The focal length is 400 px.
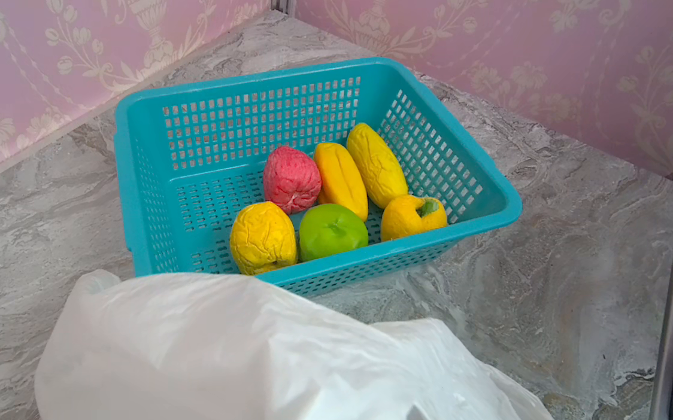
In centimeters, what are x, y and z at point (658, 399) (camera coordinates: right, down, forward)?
(29.3, 16.8, 43.7)

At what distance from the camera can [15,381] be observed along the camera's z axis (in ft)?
1.011

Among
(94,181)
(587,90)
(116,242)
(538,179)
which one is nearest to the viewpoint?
(116,242)

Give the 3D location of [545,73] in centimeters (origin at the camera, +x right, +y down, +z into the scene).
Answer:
(31.8, -19.9, 72.2)

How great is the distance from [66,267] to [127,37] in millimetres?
351

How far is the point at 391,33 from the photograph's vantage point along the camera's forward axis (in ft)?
2.628

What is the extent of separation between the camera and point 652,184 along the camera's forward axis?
64.5 cm

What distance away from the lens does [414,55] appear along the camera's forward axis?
0.802 meters

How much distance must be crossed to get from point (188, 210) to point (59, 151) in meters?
0.205

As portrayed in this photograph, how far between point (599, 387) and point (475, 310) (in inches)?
4.71

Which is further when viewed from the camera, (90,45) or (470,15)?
(470,15)

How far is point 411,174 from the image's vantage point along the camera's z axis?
518 mm

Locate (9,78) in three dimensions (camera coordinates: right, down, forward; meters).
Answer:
(-0.404, -0.154, 0.438)

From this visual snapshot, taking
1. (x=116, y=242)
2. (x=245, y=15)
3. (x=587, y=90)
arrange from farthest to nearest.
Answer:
1. (x=245, y=15)
2. (x=587, y=90)
3. (x=116, y=242)

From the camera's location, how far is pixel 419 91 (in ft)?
1.654

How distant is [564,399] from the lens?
416 mm

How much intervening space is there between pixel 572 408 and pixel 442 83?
19.38 inches

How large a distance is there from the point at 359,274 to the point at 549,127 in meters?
0.506

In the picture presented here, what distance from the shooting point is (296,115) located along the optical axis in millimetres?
518

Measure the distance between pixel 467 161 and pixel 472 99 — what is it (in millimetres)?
299

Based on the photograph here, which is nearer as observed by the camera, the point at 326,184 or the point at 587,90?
the point at 326,184

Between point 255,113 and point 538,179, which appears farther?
point 538,179

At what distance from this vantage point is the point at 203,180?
49.4cm
